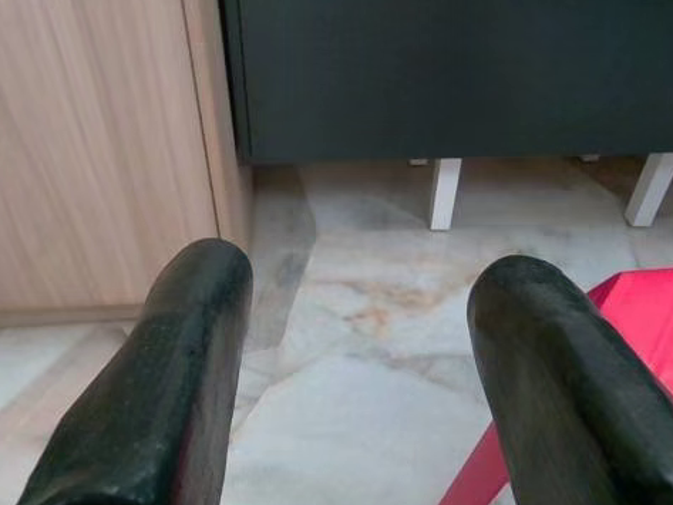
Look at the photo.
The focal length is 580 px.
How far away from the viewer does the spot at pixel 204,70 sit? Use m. Roughly 0.623m.
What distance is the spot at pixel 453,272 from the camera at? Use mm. Roughly 1044mm.
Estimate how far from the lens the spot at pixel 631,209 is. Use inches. Roughly 45.3in.
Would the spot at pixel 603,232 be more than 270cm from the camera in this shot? No.
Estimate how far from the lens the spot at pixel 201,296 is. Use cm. Roughly 8.1cm.
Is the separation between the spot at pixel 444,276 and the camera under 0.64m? No.
